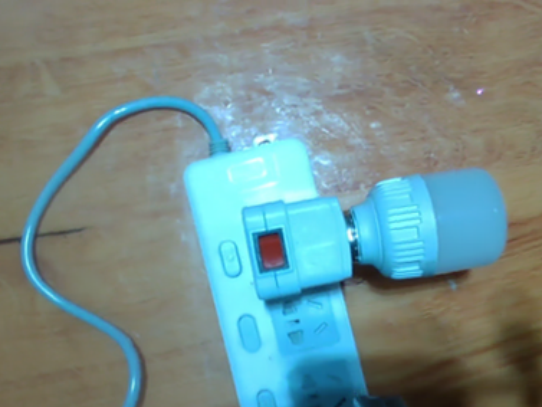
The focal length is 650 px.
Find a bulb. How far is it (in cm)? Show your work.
Position in the image: (426, 223)
Edges: (348, 234), (505, 216)
Apparent size = sqrt((505 - 348)^2 + (234 - 216)^2) = 158 px
True size: about 7.1 cm
Depth = focal length * true size / apparent size = 650 * 7.1 / 158 = 29.2 cm
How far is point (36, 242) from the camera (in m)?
0.389
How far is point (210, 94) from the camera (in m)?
0.387
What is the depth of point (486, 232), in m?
0.295
